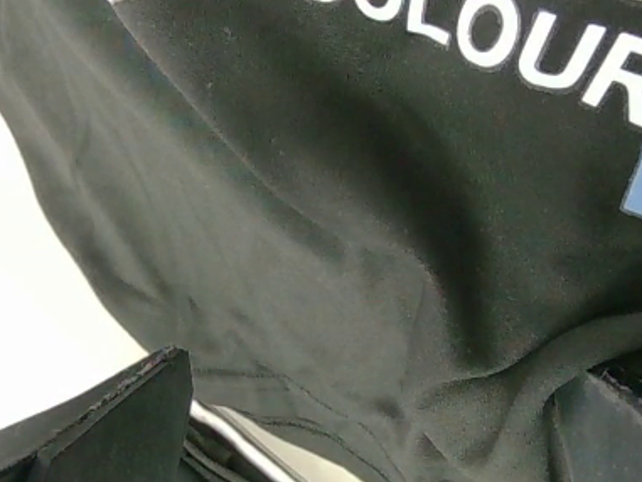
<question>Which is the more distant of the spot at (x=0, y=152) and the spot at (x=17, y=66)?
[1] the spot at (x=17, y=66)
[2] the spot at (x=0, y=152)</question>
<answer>2</answer>
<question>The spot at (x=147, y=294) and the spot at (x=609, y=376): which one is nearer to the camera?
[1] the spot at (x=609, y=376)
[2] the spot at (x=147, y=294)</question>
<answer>1</answer>
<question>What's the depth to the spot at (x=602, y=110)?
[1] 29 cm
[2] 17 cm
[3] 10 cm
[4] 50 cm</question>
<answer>3</answer>
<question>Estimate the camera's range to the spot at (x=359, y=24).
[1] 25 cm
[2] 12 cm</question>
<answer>2</answer>
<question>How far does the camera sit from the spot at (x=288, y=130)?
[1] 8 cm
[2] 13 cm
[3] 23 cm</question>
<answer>2</answer>
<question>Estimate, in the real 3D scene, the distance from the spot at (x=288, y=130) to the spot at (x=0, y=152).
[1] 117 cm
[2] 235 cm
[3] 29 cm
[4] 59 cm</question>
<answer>3</answer>
